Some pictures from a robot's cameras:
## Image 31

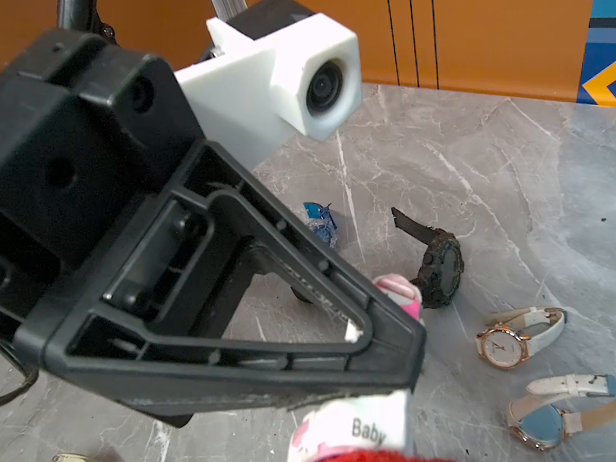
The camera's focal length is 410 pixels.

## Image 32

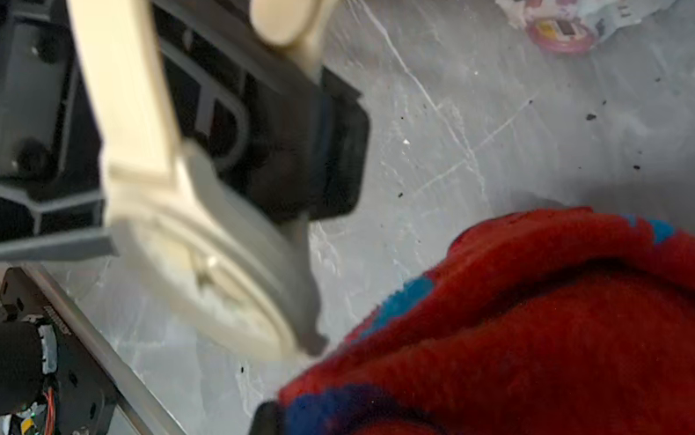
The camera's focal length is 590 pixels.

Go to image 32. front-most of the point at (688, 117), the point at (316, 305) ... point at (316, 305)
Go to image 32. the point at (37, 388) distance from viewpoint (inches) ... 18.5
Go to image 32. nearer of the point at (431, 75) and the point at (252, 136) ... point at (252, 136)
